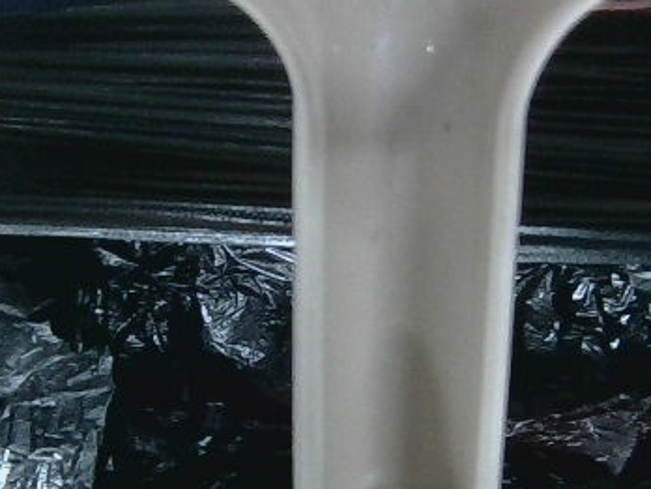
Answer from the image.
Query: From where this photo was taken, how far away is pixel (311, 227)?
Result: 5.1 in
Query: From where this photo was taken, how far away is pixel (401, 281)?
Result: 5.5 in
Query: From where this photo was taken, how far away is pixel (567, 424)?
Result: 15.1 in
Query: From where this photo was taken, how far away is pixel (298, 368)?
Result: 5.2 in
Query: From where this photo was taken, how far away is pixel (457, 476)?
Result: 5.5 in
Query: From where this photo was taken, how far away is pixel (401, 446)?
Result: 5.7 in
